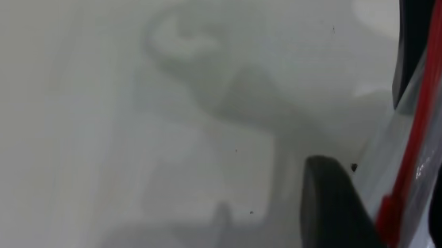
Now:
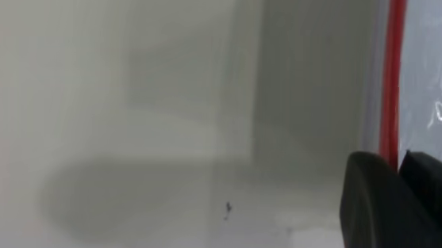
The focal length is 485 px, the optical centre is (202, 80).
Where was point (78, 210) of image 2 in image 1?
out of view
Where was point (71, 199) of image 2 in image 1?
out of view
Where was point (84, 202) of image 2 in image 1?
out of view
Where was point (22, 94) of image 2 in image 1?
out of view
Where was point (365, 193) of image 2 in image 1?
on the gripper
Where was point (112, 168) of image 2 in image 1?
out of view
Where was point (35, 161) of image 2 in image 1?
out of view
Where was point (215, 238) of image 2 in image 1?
out of view
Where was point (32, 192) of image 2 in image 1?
out of view
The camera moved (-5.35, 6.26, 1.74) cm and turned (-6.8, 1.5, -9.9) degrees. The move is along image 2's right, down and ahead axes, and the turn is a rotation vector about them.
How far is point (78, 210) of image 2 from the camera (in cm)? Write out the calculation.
Same point in image 1: out of view, so can't triangulate
Depth ≈ 20.5 cm
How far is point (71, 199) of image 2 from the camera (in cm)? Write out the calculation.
Same point in image 1: out of view, so can't triangulate
Depth ≈ 20.6 cm
